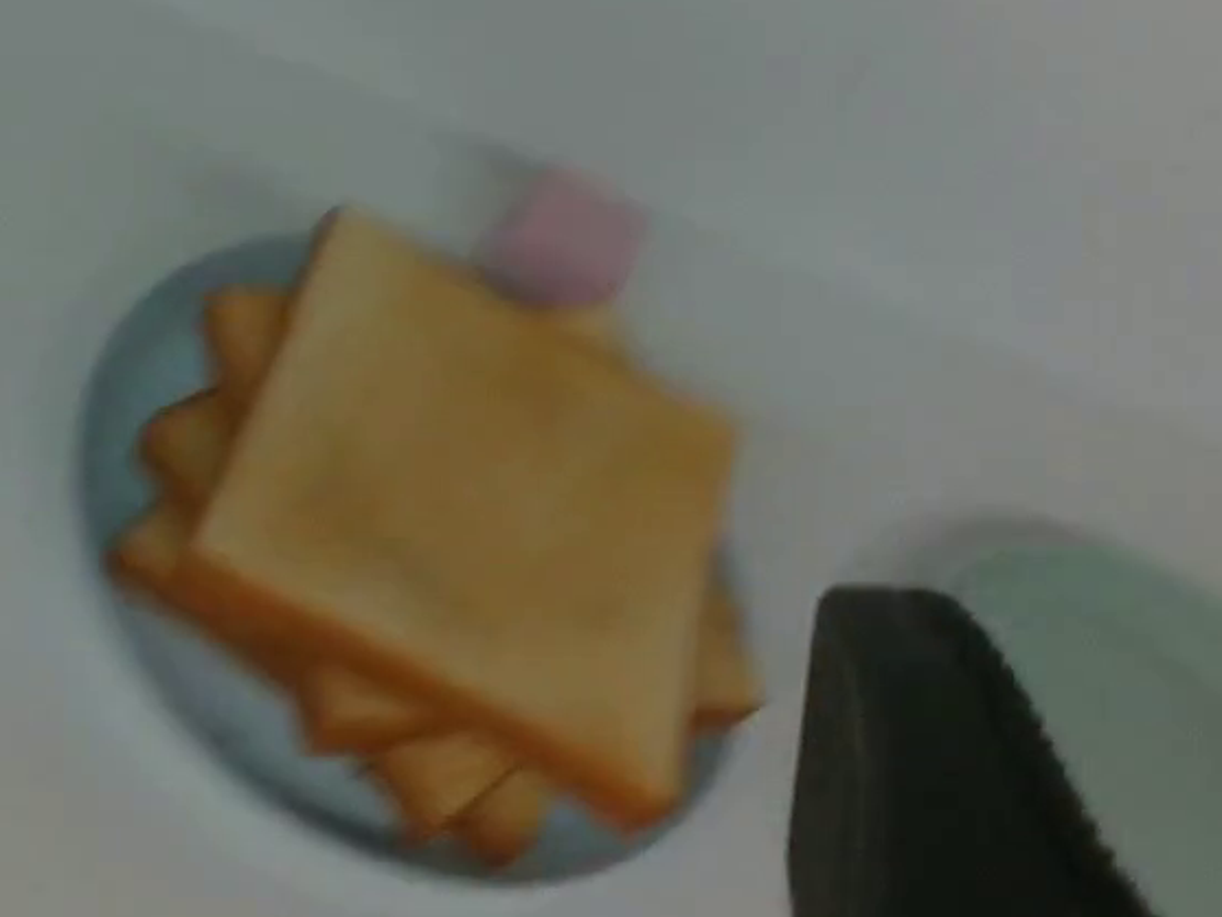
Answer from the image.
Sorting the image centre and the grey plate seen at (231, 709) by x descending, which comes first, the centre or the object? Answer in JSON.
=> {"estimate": "the centre"}
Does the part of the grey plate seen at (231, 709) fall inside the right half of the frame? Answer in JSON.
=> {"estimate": "no"}
